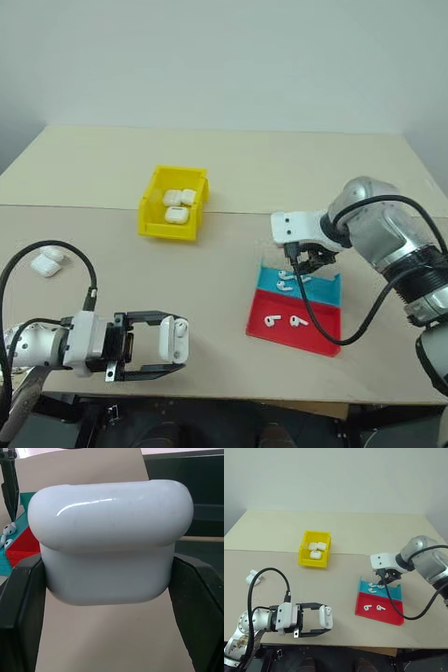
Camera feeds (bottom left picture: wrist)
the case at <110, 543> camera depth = 7 cm
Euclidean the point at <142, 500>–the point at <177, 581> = 4 cm
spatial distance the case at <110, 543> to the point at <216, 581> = 3 cm
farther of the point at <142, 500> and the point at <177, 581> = The point at <177, 581>
